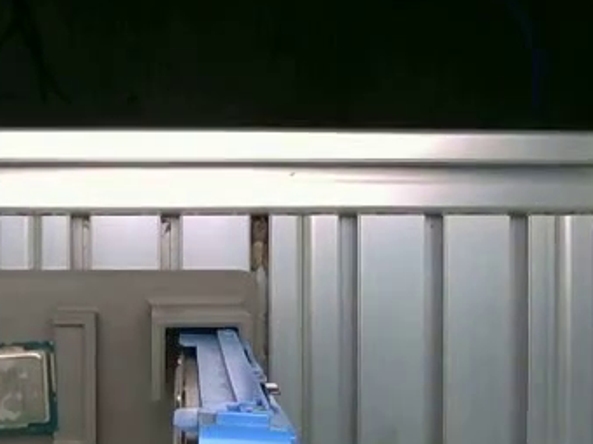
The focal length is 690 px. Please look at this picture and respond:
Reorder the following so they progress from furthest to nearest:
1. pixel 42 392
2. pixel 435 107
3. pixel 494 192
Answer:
pixel 435 107, pixel 494 192, pixel 42 392

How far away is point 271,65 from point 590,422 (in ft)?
2.939

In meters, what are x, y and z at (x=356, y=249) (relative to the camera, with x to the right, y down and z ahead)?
(0.026, 0.013, 0.320)

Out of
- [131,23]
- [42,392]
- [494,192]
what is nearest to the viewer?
[42,392]

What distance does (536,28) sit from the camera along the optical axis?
1228mm

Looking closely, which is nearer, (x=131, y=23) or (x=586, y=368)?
(x=586, y=368)

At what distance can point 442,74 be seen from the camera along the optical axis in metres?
1.199

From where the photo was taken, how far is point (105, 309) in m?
0.289

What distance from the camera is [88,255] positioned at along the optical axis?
298 mm

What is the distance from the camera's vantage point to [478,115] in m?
1.211

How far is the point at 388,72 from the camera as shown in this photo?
1.181 m

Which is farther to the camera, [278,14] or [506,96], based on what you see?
[506,96]

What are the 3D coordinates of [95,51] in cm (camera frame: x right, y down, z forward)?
(-32.7, -27.9, 109.1)

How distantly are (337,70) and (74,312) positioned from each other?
3.099 ft

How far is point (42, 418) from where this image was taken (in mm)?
273

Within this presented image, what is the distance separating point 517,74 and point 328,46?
324mm

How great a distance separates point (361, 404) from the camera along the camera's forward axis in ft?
1.046

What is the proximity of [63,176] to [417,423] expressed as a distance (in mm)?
196

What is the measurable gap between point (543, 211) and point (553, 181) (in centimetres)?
1.4

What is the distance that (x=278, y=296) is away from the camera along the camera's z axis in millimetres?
312

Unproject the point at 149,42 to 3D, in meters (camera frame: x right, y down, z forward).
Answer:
(-0.241, -0.294, 1.106)

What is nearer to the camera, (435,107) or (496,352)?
(496,352)
